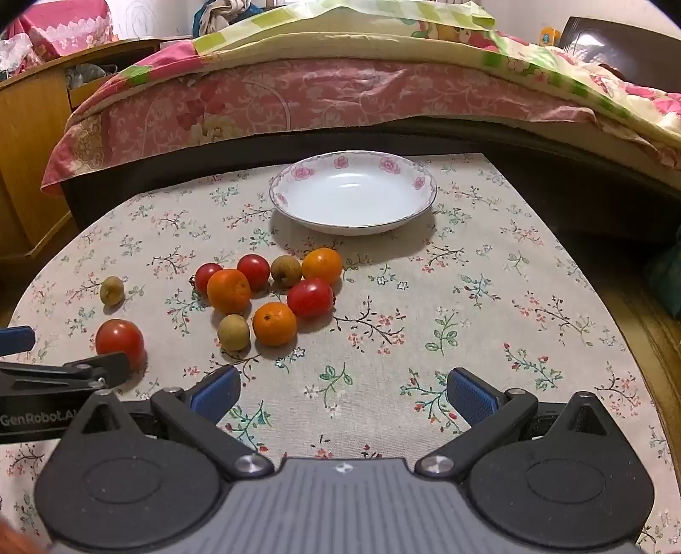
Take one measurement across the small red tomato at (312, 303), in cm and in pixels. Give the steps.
Physical span: about 2.9 cm
Edge pixels: (302, 281), (318, 316)
Span in pixels = sqrt((318 - 302)^2 + (316 - 281)^2) = 38 px
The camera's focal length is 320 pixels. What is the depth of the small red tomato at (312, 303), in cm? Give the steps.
Distance from the camera = focal length * physical span / span in pixels = 320 * 2.9 / 38 = 24.4 cm
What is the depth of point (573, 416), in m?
0.064
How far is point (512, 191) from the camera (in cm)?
38.4
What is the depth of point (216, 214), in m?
0.362
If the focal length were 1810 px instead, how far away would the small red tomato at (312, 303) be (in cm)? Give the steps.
Distance from the camera = focal length * physical span / span in pixels = 1810 * 2.9 / 38 = 138.1 cm
